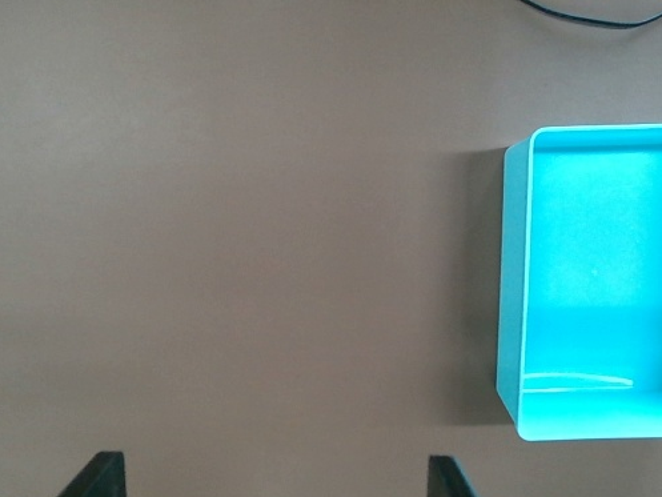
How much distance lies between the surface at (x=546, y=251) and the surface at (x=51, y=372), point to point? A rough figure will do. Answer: Around 62 centimetres.
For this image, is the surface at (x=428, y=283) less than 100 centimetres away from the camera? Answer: Yes.
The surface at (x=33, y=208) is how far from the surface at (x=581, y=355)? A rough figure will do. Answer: Around 68 centimetres.
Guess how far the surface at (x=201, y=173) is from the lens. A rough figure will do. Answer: Around 60 centimetres.
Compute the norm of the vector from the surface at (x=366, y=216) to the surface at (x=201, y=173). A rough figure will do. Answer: Around 20 centimetres.
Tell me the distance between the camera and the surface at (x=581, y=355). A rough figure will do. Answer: Around 63 centimetres.
